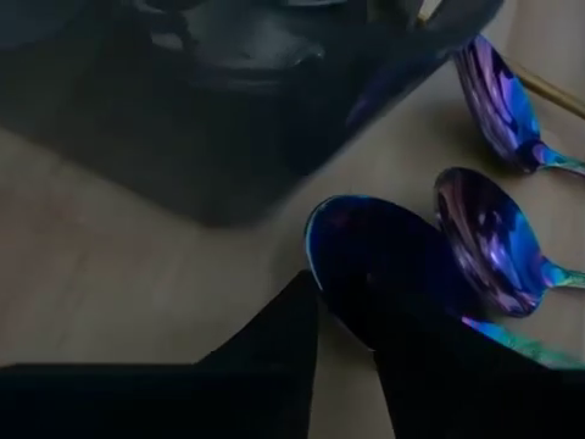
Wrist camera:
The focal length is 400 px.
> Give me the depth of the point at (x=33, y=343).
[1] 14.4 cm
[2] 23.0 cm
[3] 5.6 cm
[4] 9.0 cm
[4]
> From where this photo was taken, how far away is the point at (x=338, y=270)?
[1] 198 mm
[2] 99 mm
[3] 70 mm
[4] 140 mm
[2]
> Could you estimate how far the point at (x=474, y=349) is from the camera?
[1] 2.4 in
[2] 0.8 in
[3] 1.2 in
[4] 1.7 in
[1]
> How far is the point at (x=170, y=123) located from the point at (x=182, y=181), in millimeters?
16 mm
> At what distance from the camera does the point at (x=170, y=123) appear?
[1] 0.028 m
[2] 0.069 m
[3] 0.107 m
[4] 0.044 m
[3]
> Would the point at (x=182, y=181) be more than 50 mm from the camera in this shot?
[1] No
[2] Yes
[2]
